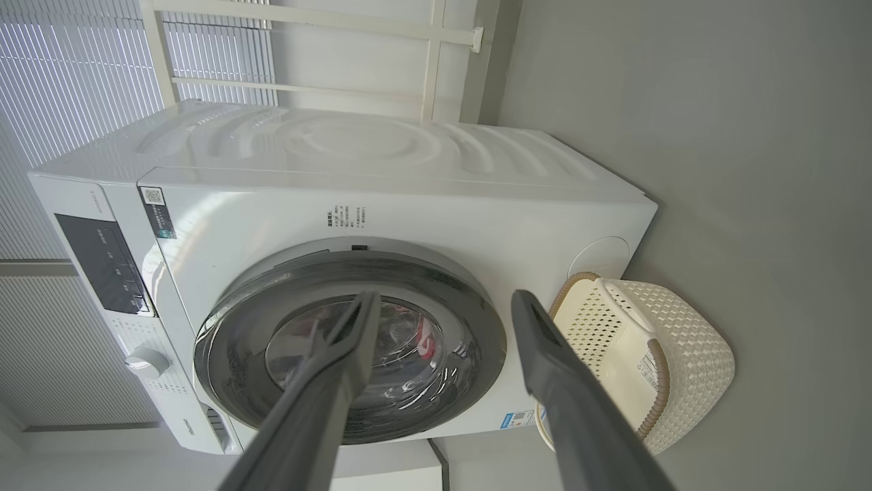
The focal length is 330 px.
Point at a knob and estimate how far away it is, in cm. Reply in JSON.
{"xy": [146, 362], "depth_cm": 51.5}
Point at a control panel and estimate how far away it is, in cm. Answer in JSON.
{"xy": [103, 266], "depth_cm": 42.3}
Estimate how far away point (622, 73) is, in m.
0.63
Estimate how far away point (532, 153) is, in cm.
69.2
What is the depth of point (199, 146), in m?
0.49
